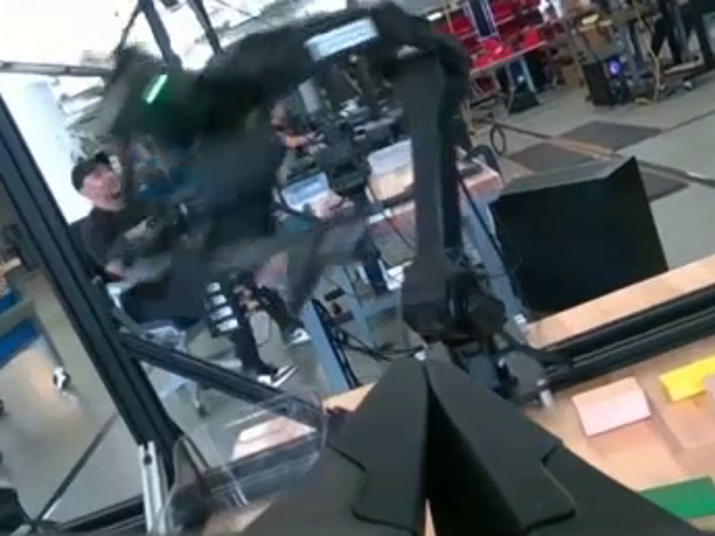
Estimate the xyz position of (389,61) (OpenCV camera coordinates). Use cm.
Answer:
(3.4, -21.9, 70.8)

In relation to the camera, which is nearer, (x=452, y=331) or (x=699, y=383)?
(x=699, y=383)

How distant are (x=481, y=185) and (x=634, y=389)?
126.6cm

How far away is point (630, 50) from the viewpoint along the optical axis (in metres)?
5.25

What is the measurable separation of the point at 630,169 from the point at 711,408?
2.08 m

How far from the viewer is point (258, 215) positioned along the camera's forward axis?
50.6 centimetres

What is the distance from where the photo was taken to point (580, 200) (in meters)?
2.48

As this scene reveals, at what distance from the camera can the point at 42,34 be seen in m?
4.41

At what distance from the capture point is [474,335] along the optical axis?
0.71m

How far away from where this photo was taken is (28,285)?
3932 millimetres

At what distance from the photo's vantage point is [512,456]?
0.07 m

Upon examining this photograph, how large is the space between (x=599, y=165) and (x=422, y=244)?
84.90 inches

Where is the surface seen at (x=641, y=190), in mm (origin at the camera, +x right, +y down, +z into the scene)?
(1076, -296, 2518)

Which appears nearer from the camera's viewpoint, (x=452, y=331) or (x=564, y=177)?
(x=452, y=331)

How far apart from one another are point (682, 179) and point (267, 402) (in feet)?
12.13

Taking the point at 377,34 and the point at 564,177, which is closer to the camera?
the point at 377,34

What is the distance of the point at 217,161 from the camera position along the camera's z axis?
495mm
